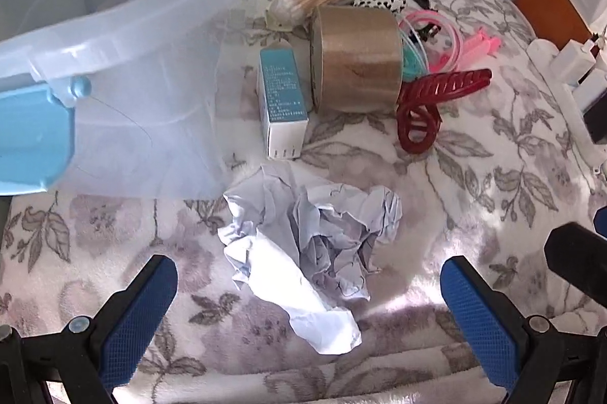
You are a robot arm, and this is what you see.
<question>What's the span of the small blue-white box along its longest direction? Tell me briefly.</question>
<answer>Maybe 8.6 cm.</answer>
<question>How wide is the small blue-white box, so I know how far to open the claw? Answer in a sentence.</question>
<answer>My estimate is 2.9 cm.</answer>
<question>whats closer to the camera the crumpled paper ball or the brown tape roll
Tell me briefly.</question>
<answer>Looks like the crumpled paper ball.</answer>
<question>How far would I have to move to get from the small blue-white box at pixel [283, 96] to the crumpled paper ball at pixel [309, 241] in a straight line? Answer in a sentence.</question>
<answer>They're about 10.3 cm apart.</answer>
